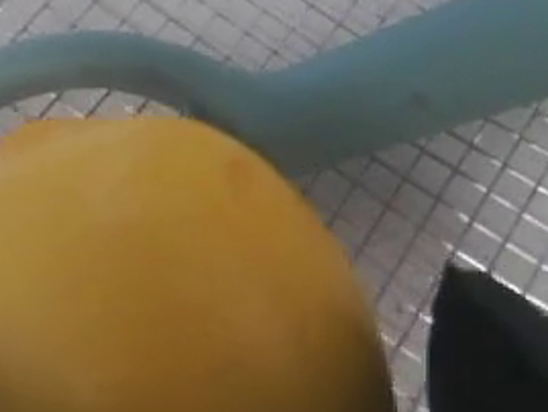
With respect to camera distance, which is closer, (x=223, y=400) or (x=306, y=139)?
(x=223, y=400)

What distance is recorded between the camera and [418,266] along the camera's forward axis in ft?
0.56

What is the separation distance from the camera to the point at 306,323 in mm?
101

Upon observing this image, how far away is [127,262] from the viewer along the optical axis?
97 mm

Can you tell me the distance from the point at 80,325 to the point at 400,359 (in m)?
0.08

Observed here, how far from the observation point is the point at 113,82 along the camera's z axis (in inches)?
6.69

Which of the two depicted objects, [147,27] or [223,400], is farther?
[147,27]

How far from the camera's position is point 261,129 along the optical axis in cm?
16.3

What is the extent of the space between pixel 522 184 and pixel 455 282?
0.07m

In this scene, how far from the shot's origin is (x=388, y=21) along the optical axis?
18.7cm

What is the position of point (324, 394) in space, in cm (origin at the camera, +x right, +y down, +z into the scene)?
(0.5, 1.8, 10.0)

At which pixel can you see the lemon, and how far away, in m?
(147, 384), 0.094 m

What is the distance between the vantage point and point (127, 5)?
0.18m

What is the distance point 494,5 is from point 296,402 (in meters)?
0.10

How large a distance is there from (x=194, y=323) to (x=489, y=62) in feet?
0.30

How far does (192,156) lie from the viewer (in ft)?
0.35

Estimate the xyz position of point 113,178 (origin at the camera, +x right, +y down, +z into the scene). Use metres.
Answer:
(-0.016, -0.003, 0.103)
